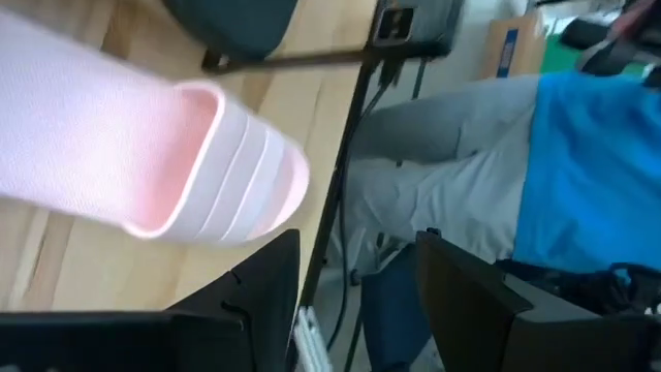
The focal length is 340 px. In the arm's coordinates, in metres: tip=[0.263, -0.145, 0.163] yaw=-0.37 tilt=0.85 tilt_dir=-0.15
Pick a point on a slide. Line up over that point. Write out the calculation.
Slide: at (155, 155)
Going straight down, the gripper lands at: (192, 197)
Gap right in the picture ≈ -0.004 m
Gap up in the picture ≈ 0.021 m
Picture right, in the arm's axes = (cos(yaw), sin(yaw)) = (cos(-0.37), sin(-0.37)) = (0.932, -0.362)
Picture up, in the arm's axes = (-sin(yaw), cos(yaw)) = (0.362, 0.932)
Move = gap right * picture right + gap up * picture up = -0.004 * (0.932, -0.362) + 0.021 * (0.362, 0.932) = (0.004, 0.021) m
Goal = tip + move = (0.263, -0.145) + (0.004, 0.021) = (0.267, -0.124) m
Length of the move = sqrt(0.004^2 + 0.021^2) = 0.021 m
Lined up before the move (within 0.02 m)? 0.021 >= 0.02, so no
